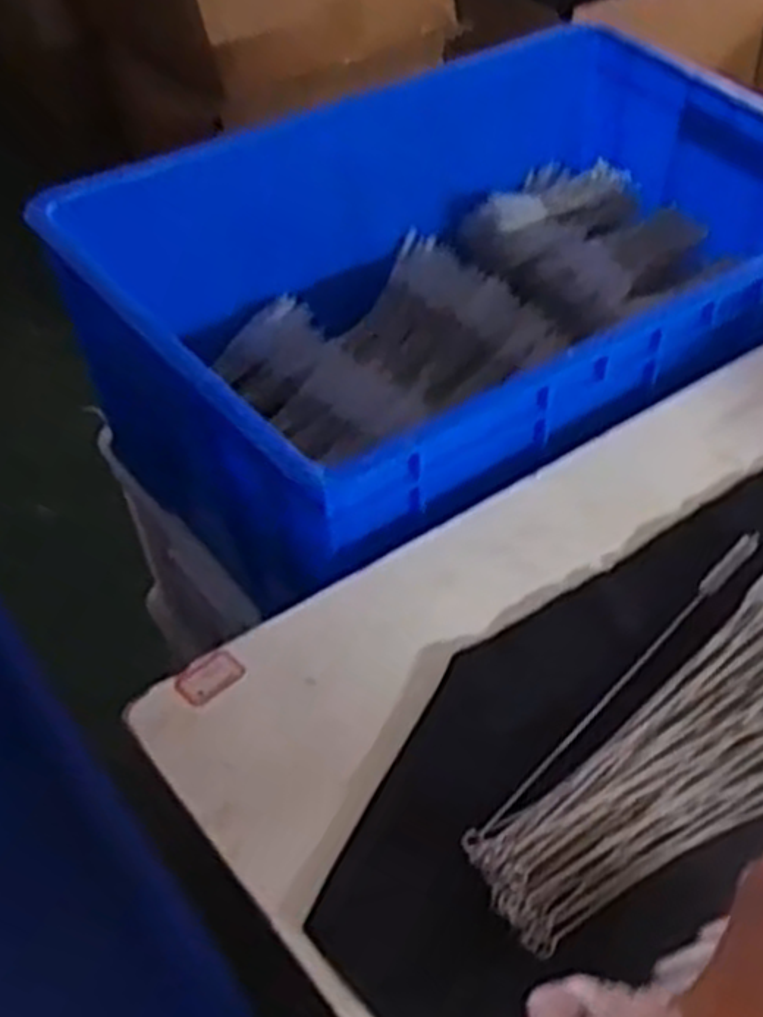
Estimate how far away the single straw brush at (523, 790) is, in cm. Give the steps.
Opposite edges: (759, 536), (466, 854)
Actual span across the view ≈ 24.8 cm
Span in pixels = √((759 − 466)² + (854 − 536)²) = 432 px
Focal length ≈ 1130 px
Distance from the camera = focal length × actual span ÷ span in pixels = 1130 × 24.8 ÷ 432 = 64.9 cm
